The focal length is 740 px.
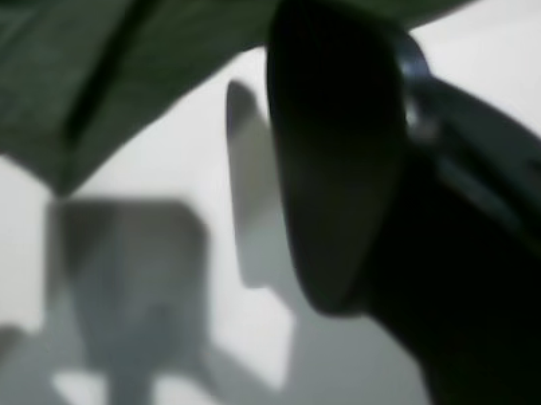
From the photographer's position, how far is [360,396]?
0.182 meters

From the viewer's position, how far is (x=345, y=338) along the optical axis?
0.182 meters

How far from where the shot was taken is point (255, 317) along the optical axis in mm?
180

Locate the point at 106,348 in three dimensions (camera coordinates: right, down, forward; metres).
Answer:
(-0.039, 0.035, 0.177)

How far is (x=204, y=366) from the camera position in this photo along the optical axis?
17.9cm

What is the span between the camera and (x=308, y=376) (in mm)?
181

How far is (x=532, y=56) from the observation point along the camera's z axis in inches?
7.15

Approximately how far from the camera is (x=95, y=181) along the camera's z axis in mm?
176

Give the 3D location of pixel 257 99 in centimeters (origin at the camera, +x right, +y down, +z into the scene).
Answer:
(-0.3, -2.2, 16.4)

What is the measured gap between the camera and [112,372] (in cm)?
17.7

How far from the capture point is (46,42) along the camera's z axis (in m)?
0.137

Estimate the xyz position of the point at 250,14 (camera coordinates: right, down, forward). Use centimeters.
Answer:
(-0.4, -3.8, 15.1)
